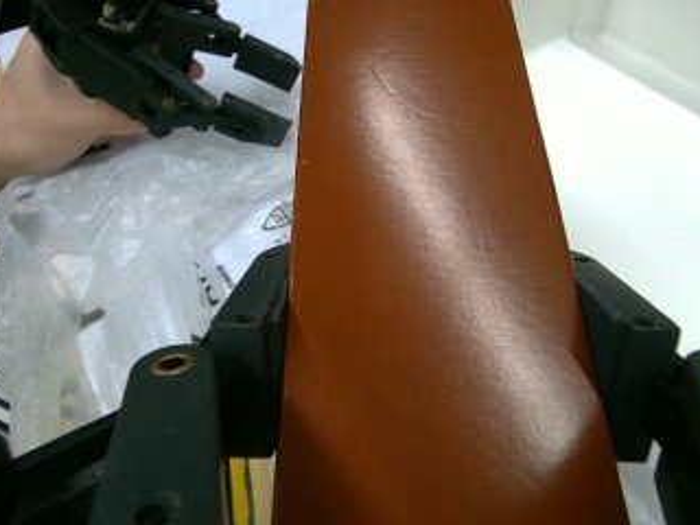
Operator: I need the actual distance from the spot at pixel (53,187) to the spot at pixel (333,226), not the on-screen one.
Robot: About 23.2 centimetres.
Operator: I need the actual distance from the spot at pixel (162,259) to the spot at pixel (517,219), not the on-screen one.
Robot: About 20.1 centimetres.
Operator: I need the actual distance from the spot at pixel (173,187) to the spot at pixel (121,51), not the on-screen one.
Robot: About 7.0 centimetres.
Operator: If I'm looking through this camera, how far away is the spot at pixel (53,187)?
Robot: About 26.0 centimetres.
